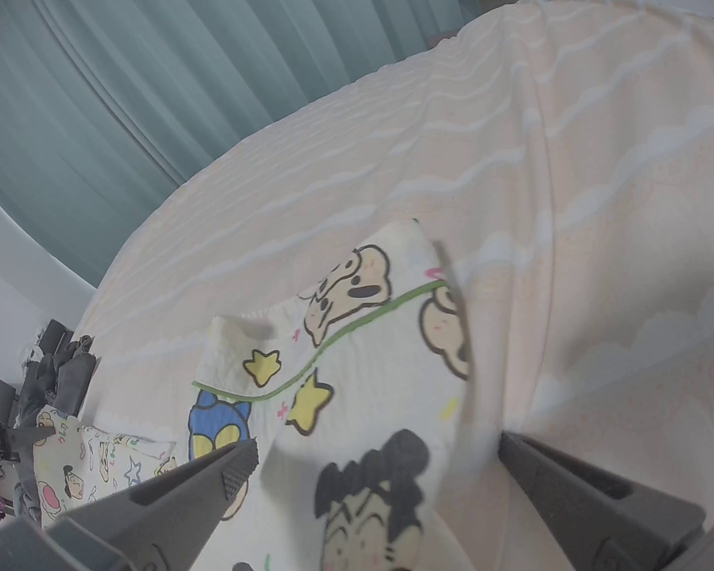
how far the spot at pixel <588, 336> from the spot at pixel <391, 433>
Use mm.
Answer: 77 millimetres
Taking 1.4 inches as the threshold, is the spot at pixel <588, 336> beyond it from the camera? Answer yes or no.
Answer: yes
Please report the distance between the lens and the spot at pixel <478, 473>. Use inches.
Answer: 2.2 inches
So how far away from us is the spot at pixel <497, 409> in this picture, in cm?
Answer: 6.4 centimetres
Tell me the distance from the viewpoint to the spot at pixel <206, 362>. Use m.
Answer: 0.115 metres
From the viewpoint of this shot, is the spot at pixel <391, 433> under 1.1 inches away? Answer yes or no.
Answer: no
